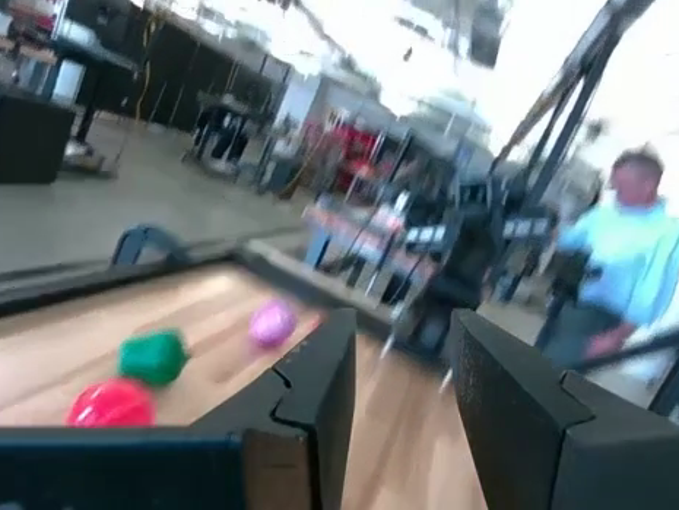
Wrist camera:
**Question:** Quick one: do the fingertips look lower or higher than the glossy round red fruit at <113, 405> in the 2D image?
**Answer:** The fingertips are higher in the 2D image.

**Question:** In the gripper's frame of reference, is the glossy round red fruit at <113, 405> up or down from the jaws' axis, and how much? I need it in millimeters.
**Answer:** Go 155 millimeters down.

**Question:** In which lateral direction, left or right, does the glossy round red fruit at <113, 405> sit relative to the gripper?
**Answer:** Left, judging by the image.

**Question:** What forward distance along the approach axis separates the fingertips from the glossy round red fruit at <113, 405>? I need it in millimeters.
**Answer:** Still 171 millimeters.

